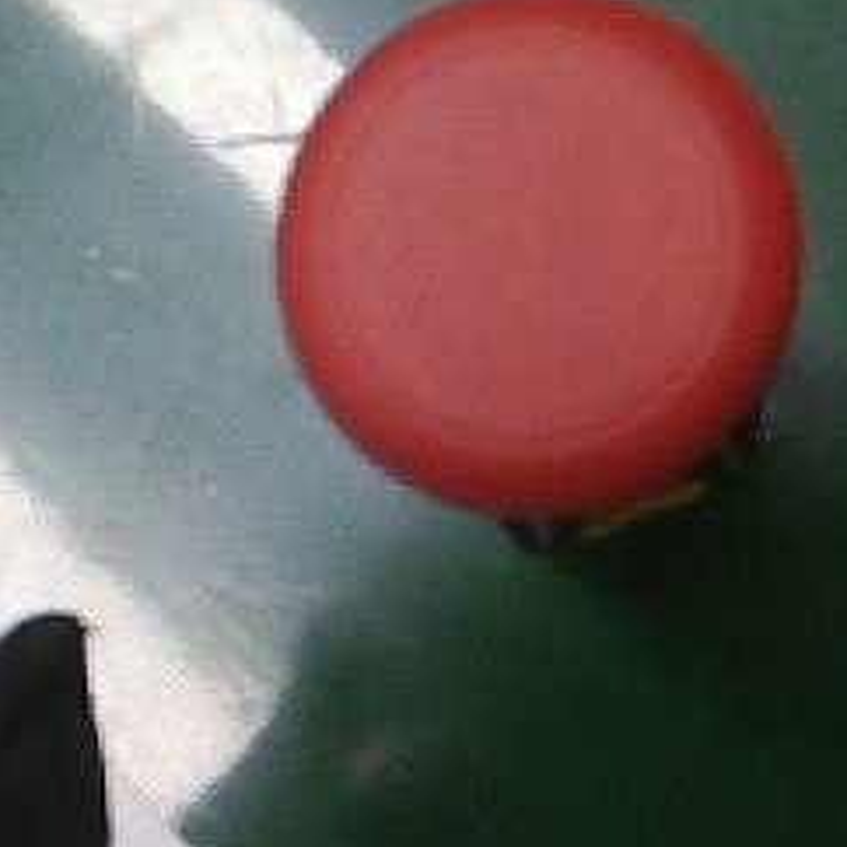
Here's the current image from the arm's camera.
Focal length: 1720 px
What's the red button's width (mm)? 32
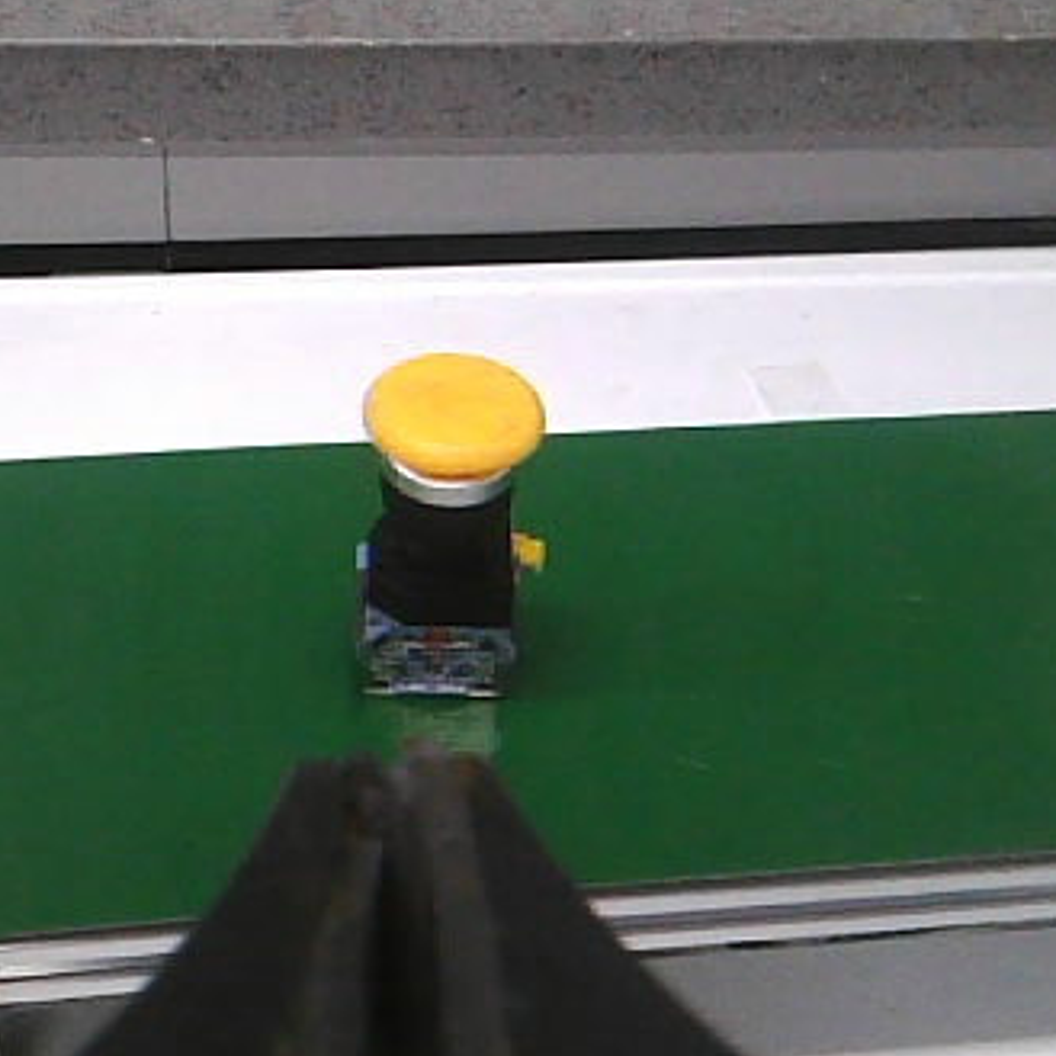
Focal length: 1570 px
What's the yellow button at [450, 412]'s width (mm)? 35
